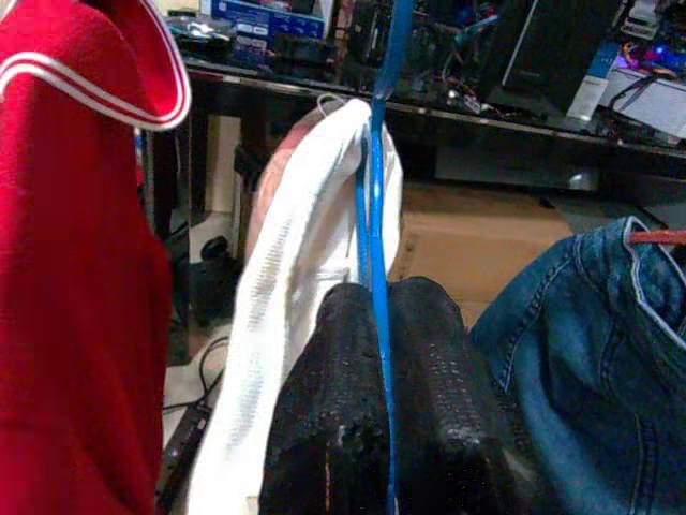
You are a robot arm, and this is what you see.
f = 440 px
Q1. What's the distance to the point at (296, 267) from the camera position?
1) 7 centimeters
2) 13 centimeters
A1. 2

Q2. What's the distance to the point at (318, 386) from the camera position?
1) 2 centimeters
2) 10 centimeters
3) 6 centimeters
4) 4 centimeters
A2. 3

Q3. What's the distance to the point at (27, 196) from the camera position?
1) 34 centimeters
2) 17 centimeters
3) 68 centimeters
A3. 2

Q4. What's the distance to the point at (342, 265) from the camera position?
1) 15 centimeters
2) 153 centimeters
3) 70 centimeters
4) 32 centimeters
A4. 1

Q5. What's the distance to the point at (550, 149) from the camera position?
1) 190 centimeters
2) 90 centimeters
A5. 2

Q6. What's the distance to the point at (337, 271) from the camera position?
1) 4 centimeters
2) 15 centimeters
3) 7 centimeters
4) 2 centimeters
A6. 2

Q7. Does the gap between the lens and the point at (192, 381) exceed 50 centimeters?
1) No
2) Yes
A7. 2

Q8. Not the pixel distance, the real one: how far is the point at (192, 381) from the point at (318, 386)?
1) 1110 centimeters
2) 236 centimeters
3) 512 centimeters
4) 109 centimeters
A8. 4

